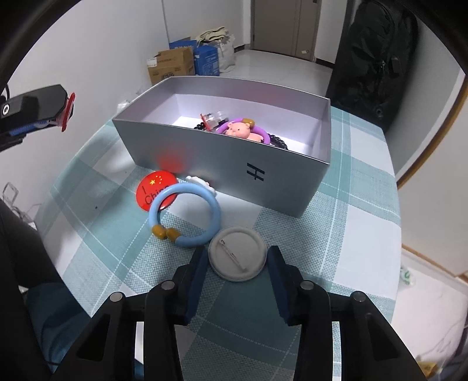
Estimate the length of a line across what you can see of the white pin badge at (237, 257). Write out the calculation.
Physical size ≈ 4.0 cm
Endpoints: (237, 226), (237, 282)
Size in the image = 282 - 226 = 56 px
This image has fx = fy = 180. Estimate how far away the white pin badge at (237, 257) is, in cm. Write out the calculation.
Depth = focal length · physical size / size in the image = 180 · 4.0 / 56 = 12.9 cm
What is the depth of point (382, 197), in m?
0.147
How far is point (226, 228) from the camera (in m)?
0.133
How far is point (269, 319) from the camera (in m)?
0.102
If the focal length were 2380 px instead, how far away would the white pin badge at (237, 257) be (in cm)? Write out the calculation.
Depth = focal length · physical size / size in the image = 2380 · 4.0 / 56 = 170.0 cm
